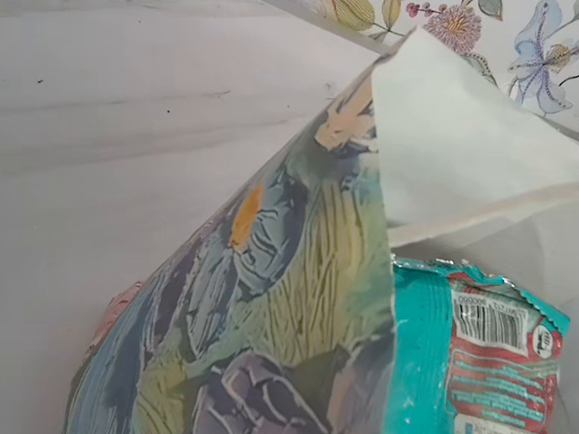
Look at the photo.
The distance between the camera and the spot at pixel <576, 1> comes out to 63.4 centimeters.
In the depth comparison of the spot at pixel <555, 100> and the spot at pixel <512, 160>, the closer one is the spot at pixel <512, 160>.
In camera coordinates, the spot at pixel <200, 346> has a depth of 15.5 centimeters.
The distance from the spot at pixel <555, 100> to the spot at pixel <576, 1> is 19.5 centimeters.
